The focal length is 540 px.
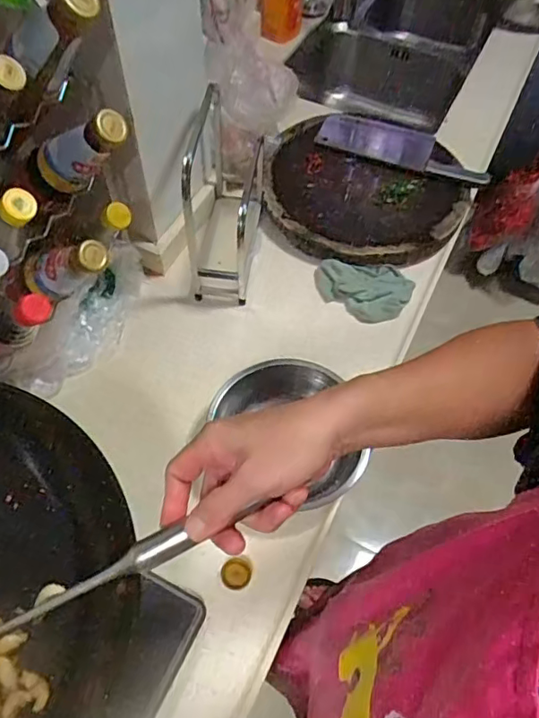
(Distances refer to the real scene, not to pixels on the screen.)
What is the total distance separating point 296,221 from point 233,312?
0.198 m

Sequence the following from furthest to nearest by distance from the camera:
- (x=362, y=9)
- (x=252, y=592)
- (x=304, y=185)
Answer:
(x=362, y=9)
(x=304, y=185)
(x=252, y=592)

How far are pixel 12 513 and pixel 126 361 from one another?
280 millimetres

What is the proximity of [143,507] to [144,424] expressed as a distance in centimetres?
11.2

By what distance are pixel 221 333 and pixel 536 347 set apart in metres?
0.500

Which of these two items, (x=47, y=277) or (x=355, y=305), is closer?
(x=47, y=277)

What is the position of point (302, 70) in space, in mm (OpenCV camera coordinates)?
(95, -836, 1574)

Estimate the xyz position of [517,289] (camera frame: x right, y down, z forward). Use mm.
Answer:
(863, -241, 1887)

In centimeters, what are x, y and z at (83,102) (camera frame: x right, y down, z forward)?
(-21.3, -29.4, 62.2)

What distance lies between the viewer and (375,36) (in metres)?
1.540

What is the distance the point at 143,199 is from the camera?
2.598ft

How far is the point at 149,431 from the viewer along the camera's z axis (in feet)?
2.445

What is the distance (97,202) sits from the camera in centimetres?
70.9

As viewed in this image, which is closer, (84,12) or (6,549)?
(84,12)

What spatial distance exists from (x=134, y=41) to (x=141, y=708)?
103.8cm

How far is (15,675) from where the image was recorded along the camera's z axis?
509 millimetres

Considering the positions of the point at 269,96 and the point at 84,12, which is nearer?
the point at 84,12

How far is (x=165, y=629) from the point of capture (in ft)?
1.974

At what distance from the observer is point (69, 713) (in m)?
0.544

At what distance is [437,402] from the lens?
40.8 centimetres

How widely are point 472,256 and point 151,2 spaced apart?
1298 mm

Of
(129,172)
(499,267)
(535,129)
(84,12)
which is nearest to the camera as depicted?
(84,12)

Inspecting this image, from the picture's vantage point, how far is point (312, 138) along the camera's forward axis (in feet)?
3.409
